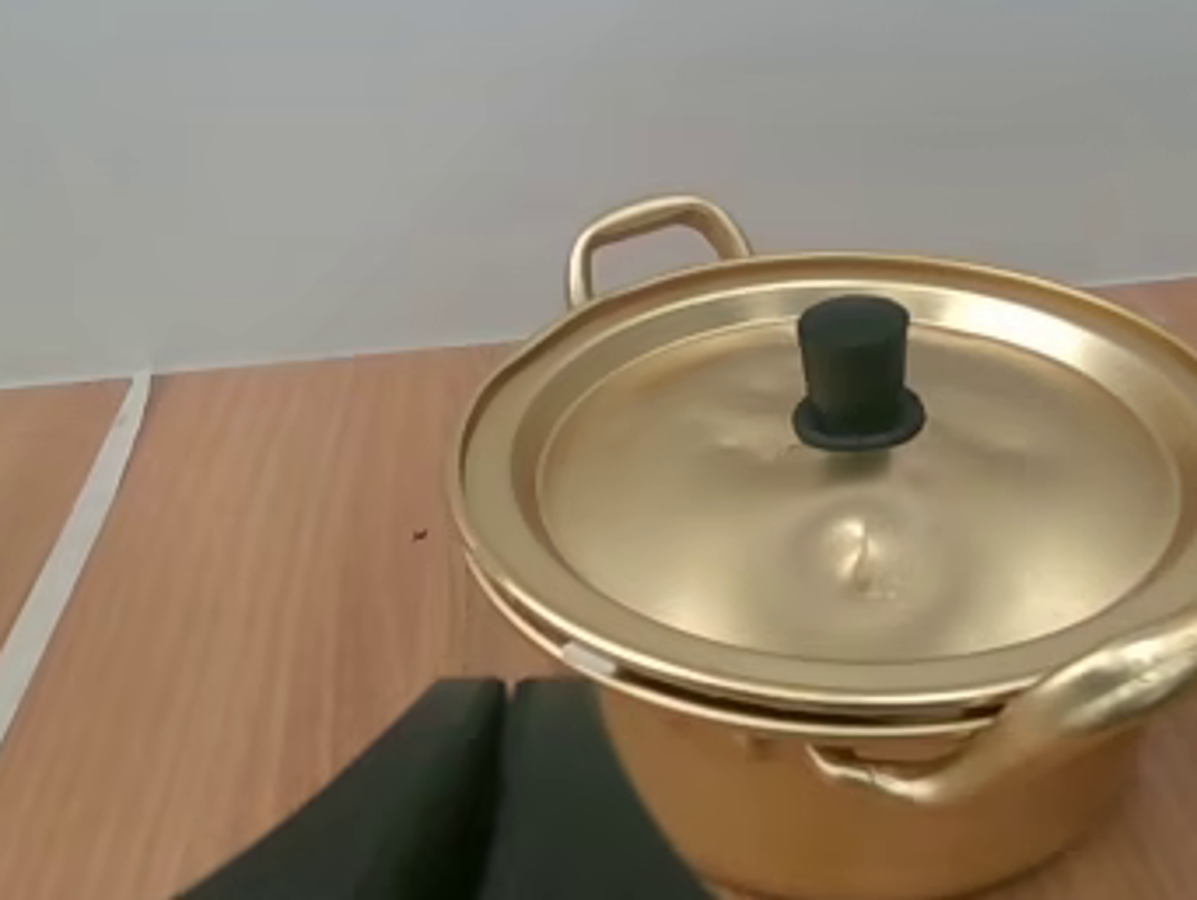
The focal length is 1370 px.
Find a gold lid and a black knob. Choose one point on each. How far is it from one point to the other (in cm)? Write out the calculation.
Gold lid: at (1079, 492), depth ~ 27.0 cm
Black knob: at (855, 404), depth ~ 27.6 cm
Offset in the image plane ~ 4.7 cm
Depth offset = 27.6 - 27.0 = 0.6 cm
Straight-line distance = sqrt(offset in the image plane**2 + depth offset**2) = sqrt(4.7**2 + 0.6**2) = 4.7 cm
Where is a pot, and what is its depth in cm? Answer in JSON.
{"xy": [887, 534], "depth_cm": 26.0}
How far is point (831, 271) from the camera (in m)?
0.359
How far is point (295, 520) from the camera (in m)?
0.408
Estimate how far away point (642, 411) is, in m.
0.310
